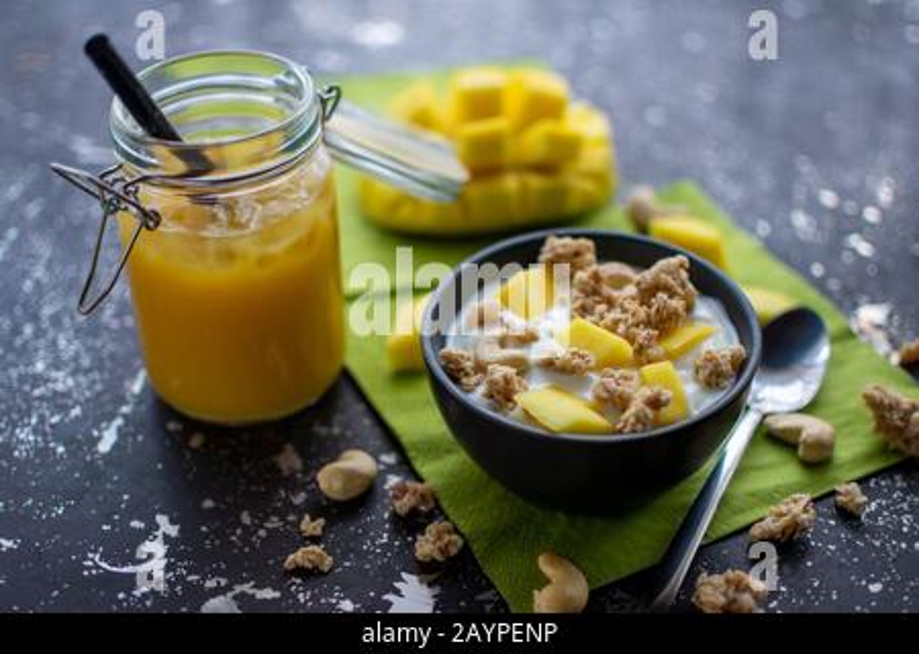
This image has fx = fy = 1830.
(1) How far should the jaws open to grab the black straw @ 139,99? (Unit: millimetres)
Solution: 9 millimetres.
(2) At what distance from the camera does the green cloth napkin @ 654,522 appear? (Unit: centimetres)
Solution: 64.3 centimetres.
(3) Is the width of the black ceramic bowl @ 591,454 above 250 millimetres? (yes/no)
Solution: No.
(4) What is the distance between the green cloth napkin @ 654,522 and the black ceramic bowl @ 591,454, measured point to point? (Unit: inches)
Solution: 2.2 inches.
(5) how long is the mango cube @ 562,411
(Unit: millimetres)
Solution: 33 millimetres.
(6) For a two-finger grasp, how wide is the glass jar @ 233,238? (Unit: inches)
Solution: 3.0 inches.
